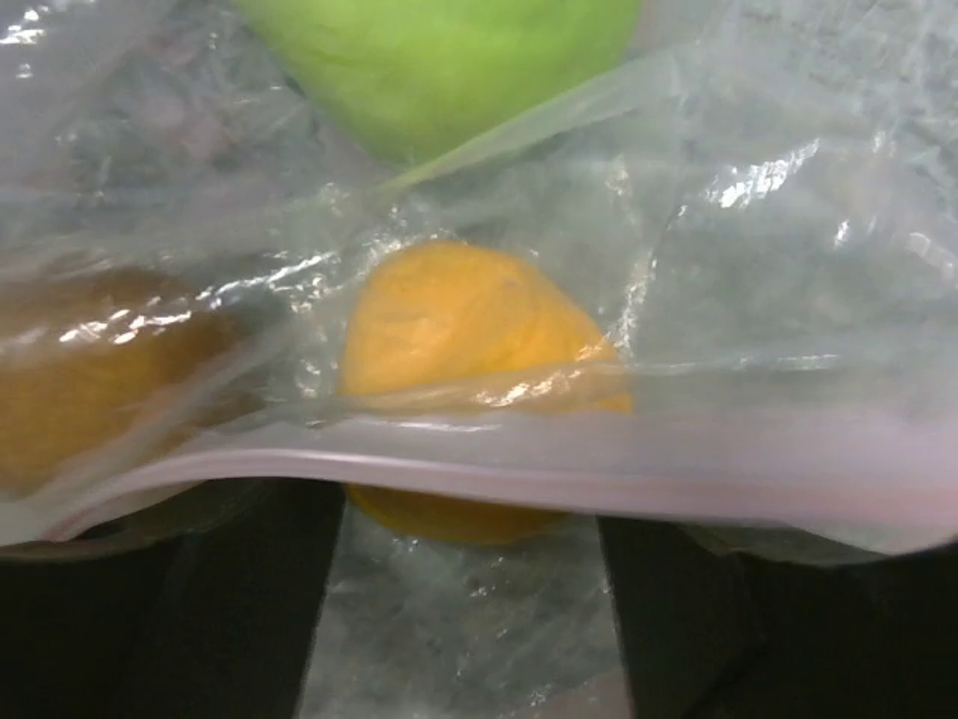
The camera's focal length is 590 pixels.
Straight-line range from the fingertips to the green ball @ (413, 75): eighty-two millimetres.
